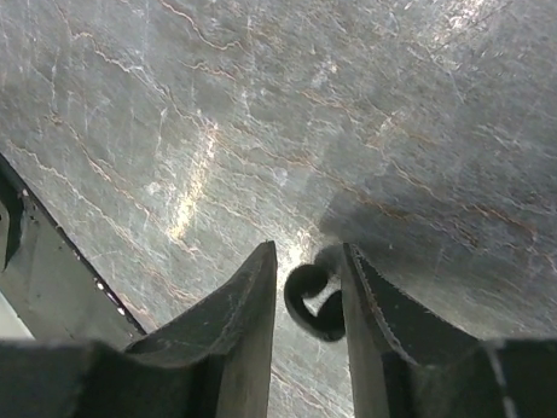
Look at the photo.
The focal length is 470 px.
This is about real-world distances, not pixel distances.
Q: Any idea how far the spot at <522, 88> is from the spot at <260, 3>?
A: 3.2in.
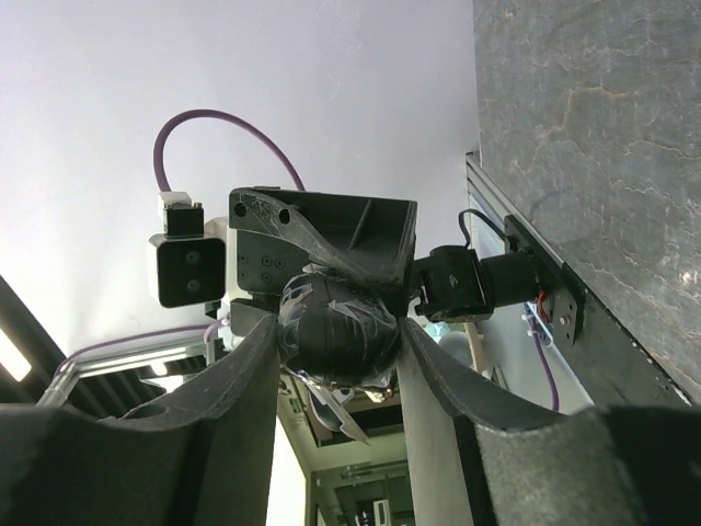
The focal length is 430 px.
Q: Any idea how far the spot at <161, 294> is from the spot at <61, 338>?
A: 34.0in.
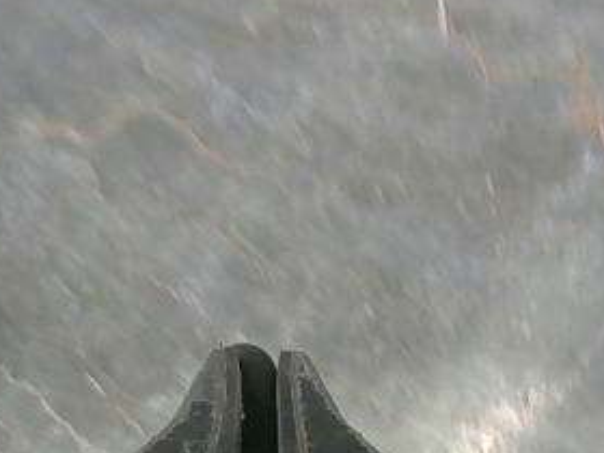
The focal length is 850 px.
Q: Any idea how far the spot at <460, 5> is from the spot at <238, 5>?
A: 4.9in.
